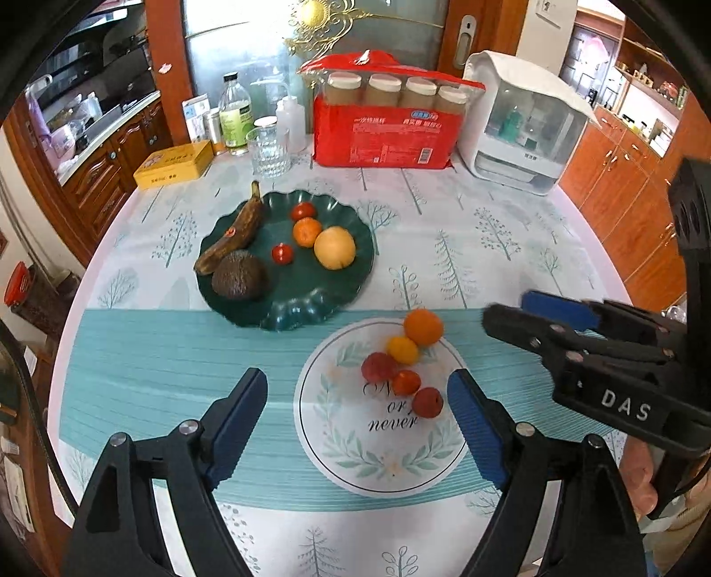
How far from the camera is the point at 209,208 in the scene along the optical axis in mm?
416

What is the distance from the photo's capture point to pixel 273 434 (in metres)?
0.25

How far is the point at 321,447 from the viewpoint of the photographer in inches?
9.66

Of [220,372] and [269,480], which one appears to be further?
[220,372]

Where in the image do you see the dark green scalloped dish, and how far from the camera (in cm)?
(310, 302), 32.0 cm

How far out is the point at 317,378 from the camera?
0.28 meters

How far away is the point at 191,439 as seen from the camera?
0.07m

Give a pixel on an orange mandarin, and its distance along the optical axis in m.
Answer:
(422, 327), 0.284 m

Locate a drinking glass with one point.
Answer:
(267, 150)

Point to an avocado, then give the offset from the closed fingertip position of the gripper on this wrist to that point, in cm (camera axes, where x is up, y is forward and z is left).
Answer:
(237, 275), offset (6.2, 14.8, 12.7)

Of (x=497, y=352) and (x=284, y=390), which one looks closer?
(x=284, y=390)

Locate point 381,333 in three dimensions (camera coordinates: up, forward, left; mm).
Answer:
(-38, 316, -32)

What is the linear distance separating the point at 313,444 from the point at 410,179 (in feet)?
1.56

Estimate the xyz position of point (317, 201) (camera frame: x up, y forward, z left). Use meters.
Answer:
(0.154, 0.401, 0.057)

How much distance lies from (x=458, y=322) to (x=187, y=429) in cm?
32.1

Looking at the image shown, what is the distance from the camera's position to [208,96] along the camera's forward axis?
46.1cm

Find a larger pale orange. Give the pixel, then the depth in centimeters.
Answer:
(334, 248), 32.2 centimeters

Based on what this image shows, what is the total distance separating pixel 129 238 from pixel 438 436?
1.923ft

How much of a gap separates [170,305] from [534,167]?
0.71 metres

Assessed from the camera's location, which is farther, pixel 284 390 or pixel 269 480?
pixel 284 390

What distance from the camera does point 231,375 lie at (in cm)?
27.6

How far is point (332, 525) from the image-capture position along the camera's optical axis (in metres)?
0.20

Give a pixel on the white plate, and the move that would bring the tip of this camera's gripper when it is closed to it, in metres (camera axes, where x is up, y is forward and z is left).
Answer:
[381,448], offset (-0.115, 0.117, -0.028)
